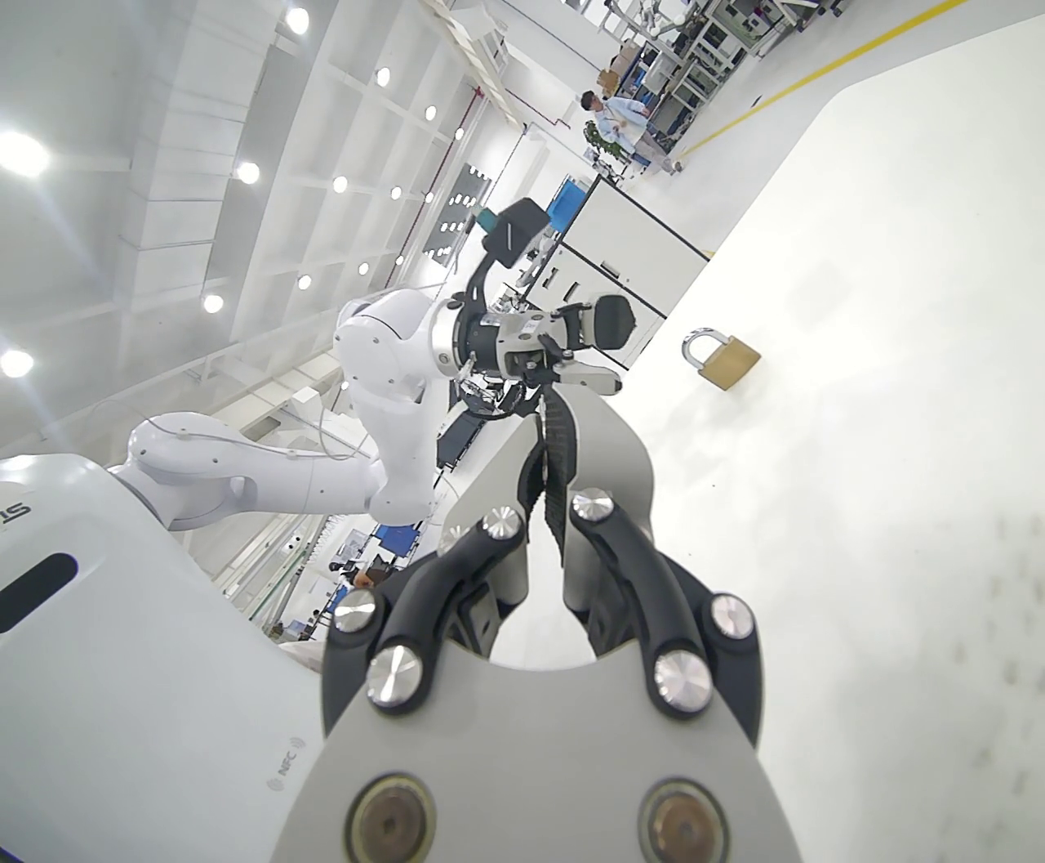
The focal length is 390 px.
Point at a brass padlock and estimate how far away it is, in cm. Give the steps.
Position in the image: (731, 360)
Edge pixels: (701, 375), (731, 336)
Size in the image = √((731 − 701)² + (375 − 336)²) = 49 px
Actual size ≈ 4.1 cm
Distance from the camera = focal length × actual size / size in the image = 390 × 4.1 / 49 = 32.6 cm
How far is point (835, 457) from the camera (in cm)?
21.7
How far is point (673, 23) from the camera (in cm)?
404.1
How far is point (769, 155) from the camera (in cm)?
235.5
